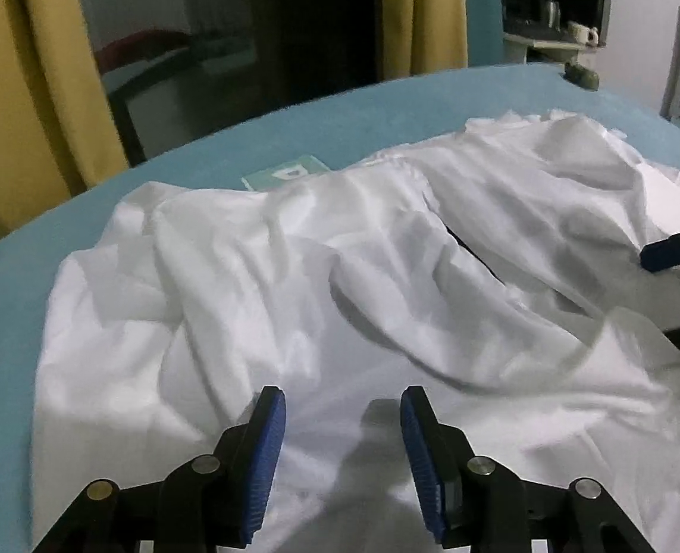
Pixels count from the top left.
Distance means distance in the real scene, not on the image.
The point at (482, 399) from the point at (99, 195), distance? approx 15 in
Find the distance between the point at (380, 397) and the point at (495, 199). About 5 in, straight-line.
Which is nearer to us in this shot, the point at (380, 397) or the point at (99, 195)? Should be the point at (380, 397).
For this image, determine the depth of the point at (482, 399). Estimated at 5 in.
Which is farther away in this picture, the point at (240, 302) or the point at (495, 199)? The point at (495, 199), it's more distant.
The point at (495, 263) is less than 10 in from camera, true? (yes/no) Yes.
